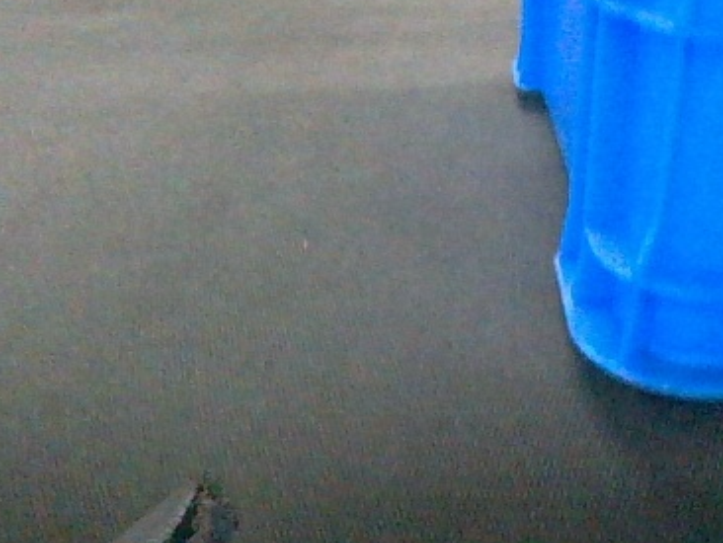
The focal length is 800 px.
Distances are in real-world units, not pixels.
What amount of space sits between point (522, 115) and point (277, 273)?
20.5 centimetres

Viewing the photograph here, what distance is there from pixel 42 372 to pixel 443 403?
118mm

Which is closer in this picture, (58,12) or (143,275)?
(143,275)

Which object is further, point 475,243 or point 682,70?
point 475,243

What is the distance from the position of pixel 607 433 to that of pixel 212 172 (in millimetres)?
237

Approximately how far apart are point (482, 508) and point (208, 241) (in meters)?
0.164

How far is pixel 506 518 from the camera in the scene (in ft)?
0.612

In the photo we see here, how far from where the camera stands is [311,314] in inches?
10.21

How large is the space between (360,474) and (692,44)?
0.414ft

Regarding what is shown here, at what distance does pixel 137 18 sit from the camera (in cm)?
73.2

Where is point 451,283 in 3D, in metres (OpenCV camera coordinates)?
(0.031, 0.004, 0.269)

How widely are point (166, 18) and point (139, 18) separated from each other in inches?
0.92

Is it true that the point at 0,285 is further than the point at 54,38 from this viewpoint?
No

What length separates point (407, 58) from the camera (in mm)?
563

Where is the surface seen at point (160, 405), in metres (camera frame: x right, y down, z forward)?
(-0.054, 0.037, 0.228)

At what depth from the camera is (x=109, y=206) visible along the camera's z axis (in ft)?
1.150

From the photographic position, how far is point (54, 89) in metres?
0.526

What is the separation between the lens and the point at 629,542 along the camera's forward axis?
0.178 m

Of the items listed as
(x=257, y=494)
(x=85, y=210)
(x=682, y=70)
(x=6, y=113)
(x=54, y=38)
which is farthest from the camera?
(x=54, y=38)

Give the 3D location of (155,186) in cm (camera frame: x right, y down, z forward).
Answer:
(-8.7, -3.6, 36.7)

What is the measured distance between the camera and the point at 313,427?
214 mm

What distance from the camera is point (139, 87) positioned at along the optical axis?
1.712 feet

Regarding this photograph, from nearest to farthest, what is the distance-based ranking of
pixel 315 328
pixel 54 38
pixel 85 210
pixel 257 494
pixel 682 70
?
pixel 682 70
pixel 257 494
pixel 315 328
pixel 85 210
pixel 54 38
